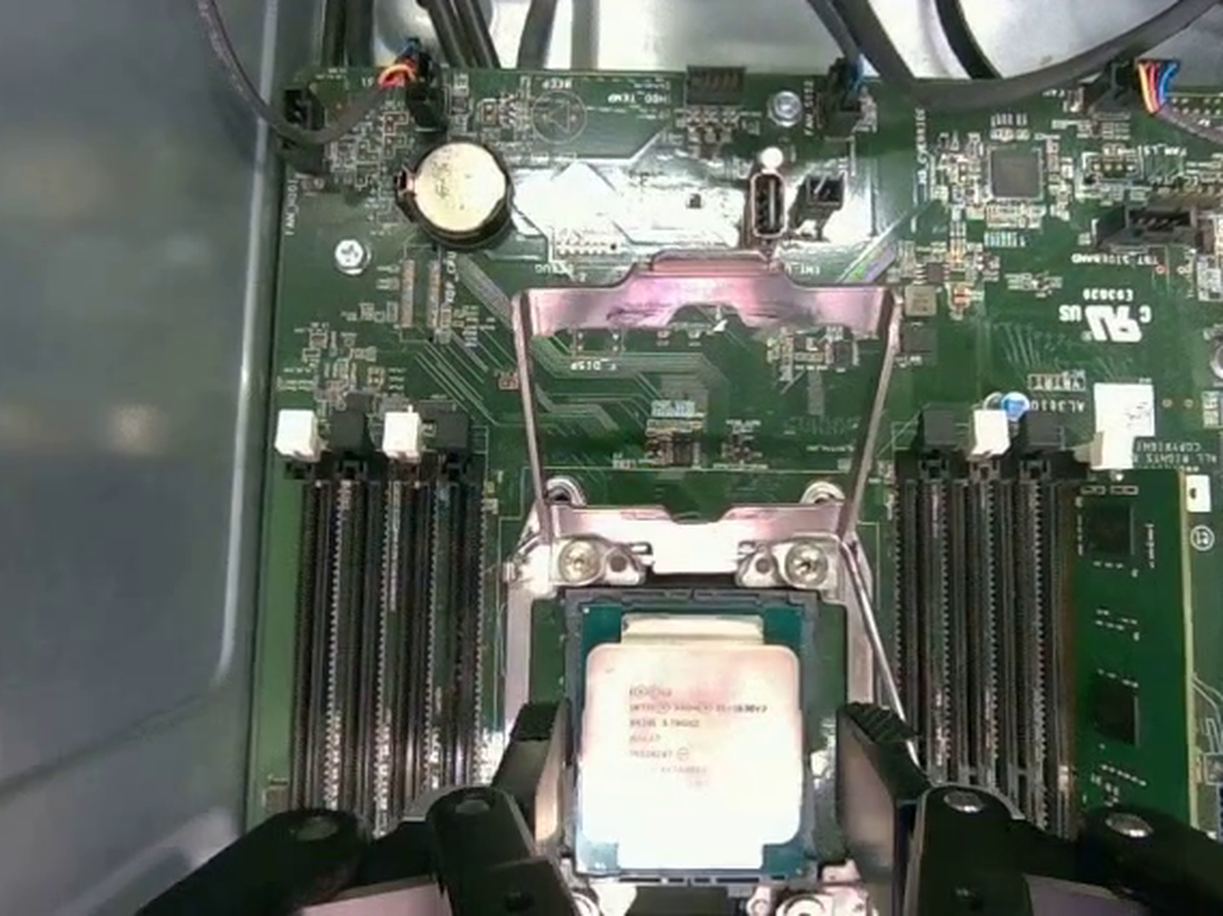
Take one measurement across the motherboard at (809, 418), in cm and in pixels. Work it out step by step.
Real size ≈ 16.9 cm
Edges: (795, 876), (820, 77)
Size in the image = sqrt((820 - 795)^2 + (876 - 77)^2) = 799 px
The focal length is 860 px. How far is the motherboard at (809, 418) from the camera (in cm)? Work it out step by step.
Distance = focal length * real size / size in the image = 860 * 16.9 / 799 = 18.2 cm
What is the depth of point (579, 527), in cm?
17.7
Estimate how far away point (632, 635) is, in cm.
17.1
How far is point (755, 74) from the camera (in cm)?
19.1
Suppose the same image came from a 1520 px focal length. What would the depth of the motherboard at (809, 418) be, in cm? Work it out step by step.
Distance = focal length * real size / size in the image = 1520 * 16.9 / 799 = 32.2 cm
